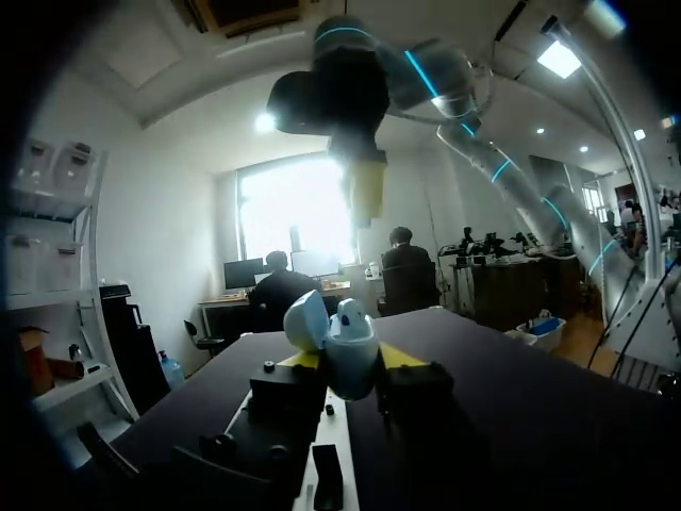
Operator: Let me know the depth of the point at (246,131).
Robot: The point at (246,131) sits about 200.4 cm away.
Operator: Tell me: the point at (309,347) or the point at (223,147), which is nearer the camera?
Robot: It looks like the point at (309,347) is nearer.
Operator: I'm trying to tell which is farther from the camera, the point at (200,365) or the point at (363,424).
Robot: It would be the point at (200,365).
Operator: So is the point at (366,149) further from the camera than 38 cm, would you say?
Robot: No.
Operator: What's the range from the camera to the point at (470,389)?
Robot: About 23.9 cm from the camera.
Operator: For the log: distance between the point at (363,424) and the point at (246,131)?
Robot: The distance is about 269.5 cm.
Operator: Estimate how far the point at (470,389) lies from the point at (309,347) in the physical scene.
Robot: About 27.0 cm.
